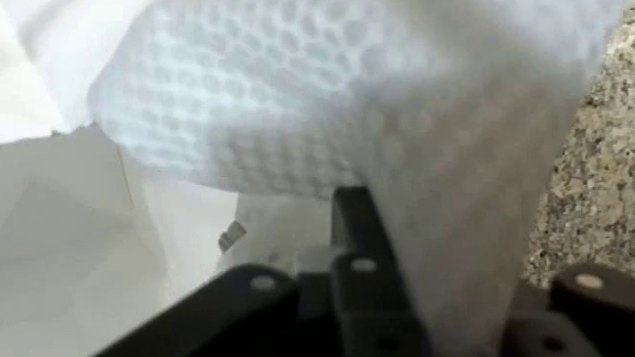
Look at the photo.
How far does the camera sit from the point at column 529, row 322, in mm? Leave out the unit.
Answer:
108
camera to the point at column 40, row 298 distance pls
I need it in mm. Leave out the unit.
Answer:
561
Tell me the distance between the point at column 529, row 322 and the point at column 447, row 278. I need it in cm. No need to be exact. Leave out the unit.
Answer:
2
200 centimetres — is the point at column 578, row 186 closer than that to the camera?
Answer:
yes
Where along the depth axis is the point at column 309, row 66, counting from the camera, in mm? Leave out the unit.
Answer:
151
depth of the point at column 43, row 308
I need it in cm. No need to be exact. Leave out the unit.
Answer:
56
